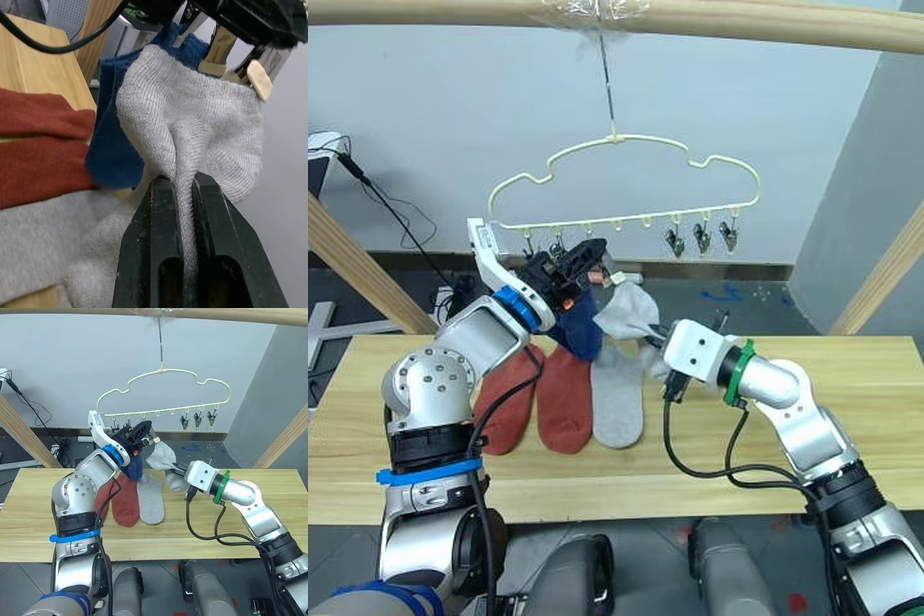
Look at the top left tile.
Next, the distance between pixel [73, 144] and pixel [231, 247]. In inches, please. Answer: Approx. 11.7 inches.
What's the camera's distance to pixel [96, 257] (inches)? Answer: Approx. 4.1 inches.
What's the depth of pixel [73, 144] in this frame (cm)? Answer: Approx. 32.7 centimetres.
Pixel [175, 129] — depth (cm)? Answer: Approx. 10.3 centimetres.
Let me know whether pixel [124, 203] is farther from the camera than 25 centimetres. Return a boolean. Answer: False
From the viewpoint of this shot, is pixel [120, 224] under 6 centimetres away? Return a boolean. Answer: False
